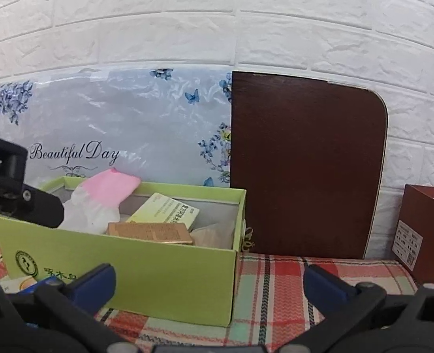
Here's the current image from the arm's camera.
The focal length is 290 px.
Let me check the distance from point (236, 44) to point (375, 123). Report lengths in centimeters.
21 centimeters

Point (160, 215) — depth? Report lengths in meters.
0.34 meters

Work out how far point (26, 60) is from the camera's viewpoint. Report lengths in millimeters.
406 millimeters

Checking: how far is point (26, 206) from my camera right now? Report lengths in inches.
5 inches

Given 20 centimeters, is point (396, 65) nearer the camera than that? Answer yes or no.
No

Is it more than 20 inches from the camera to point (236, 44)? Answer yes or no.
No

